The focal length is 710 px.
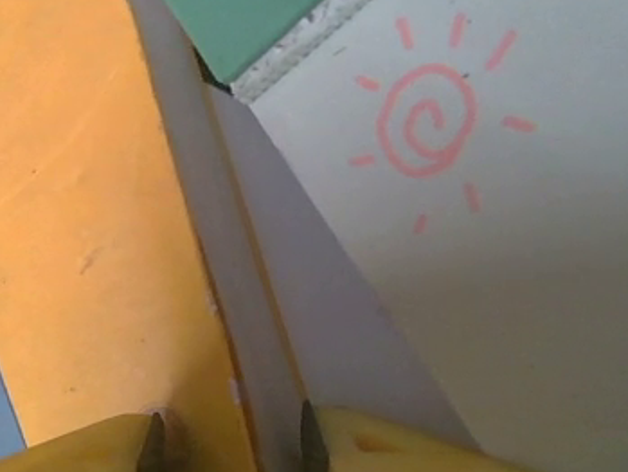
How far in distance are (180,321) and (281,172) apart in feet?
0.082

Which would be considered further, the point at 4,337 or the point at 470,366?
the point at 4,337

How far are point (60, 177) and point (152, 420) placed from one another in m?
0.036

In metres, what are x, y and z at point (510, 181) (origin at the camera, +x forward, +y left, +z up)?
(0.077, -0.020, 0.006)

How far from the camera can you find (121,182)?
3.64 inches

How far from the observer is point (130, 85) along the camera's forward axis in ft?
0.297

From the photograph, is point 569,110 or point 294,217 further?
point 294,217

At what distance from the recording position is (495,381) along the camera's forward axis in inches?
3.13

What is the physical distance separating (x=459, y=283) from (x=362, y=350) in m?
0.024

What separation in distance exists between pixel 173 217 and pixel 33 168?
0.082ft

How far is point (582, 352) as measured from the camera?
0.249 feet

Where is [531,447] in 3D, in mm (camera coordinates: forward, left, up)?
(79, -22, -22)

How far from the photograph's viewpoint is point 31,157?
0.098m

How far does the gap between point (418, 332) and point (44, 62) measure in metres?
0.063

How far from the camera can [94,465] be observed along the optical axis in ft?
0.242

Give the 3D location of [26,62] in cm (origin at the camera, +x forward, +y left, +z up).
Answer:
(9.7, 4.2, 2.5)

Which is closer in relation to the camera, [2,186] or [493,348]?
[493,348]

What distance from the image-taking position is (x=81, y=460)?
0.075 metres

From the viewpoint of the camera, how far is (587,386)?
7.6 cm

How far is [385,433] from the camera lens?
0.084 metres
